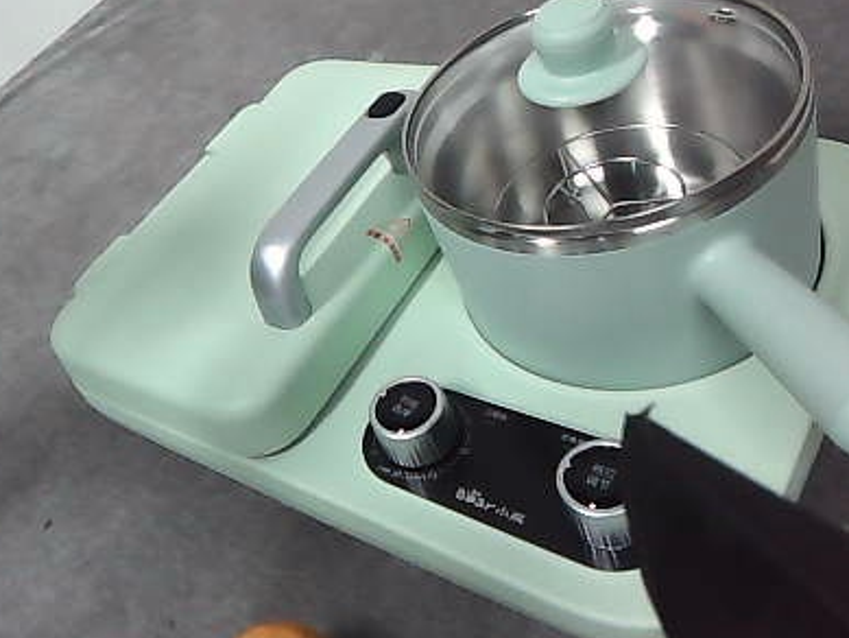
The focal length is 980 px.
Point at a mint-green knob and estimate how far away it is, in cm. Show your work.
Position in the image: (579, 64)
Edges: (525, 95), (611, 22)
Size in the image = √((611 - 525)² + (95 - 22)²) = 113 px
Actual size ≈ 4.1 cm
Depth = focal length · actual size / size in the image = 980 · 4.1 / 113 = 35.6 cm
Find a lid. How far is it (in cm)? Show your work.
Position in the image: (618, 114)
Edges: (418, 180), (801, 47)
Size in the image = √((801 - 418)² + (180 - 47)²) = 405 px
Actual size ≈ 15.2 cm
Depth = focal length · actual size / size in the image = 980 · 15.2 / 405 = 36.8 cm
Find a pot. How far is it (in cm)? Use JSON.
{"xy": [610, 158], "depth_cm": 39.0}
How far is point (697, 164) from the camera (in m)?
0.368
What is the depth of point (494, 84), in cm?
43.0
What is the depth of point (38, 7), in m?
1.413
